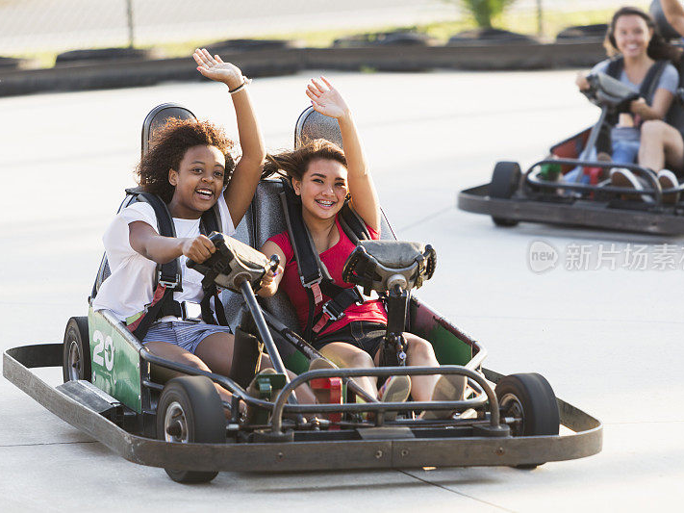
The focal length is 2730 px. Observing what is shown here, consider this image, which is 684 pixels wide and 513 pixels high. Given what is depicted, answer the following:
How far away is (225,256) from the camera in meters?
7.24

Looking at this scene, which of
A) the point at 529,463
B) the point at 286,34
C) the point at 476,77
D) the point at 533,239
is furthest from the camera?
the point at 286,34

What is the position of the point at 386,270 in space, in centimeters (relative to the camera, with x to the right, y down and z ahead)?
(12, 4, 752)

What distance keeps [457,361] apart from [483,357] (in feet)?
1.79

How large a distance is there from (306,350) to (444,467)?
705 millimetres

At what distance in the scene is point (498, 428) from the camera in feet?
23.1

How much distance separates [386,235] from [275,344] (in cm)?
100

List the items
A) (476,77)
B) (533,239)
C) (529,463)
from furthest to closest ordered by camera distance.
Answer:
1. (476,77)
2. (533,239)
3. (529,463)

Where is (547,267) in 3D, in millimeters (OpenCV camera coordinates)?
(1040, 53, 13775)

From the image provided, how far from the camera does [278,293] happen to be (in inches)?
334

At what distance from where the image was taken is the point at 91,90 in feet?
98.0

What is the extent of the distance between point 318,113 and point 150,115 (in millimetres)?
572

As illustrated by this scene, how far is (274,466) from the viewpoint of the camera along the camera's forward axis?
667 centimetres

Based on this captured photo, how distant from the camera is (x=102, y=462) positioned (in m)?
7.57

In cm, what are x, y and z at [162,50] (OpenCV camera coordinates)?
(-212, -243, 3220)

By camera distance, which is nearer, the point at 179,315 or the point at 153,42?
the point at 179,315

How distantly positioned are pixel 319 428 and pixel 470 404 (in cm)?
40

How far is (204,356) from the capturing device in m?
7.96

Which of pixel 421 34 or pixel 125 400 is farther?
pixel 421 34

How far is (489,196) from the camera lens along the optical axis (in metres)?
15.7

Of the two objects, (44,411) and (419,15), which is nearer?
(44,411)

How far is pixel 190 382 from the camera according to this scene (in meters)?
6.95

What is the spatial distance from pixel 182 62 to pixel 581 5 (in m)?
10.7
